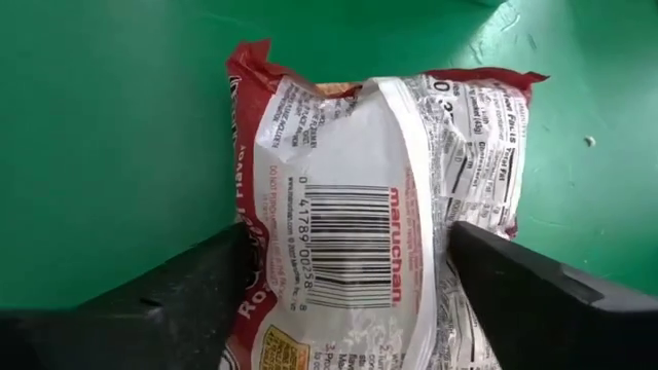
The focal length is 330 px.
in gripper frame, up/down to the packet located at (375, 158)?
Answer:
Up by 31 mm.
Quick one: depth of the packet located at (375, 158)?
Answer:
Approx. 87 mm.
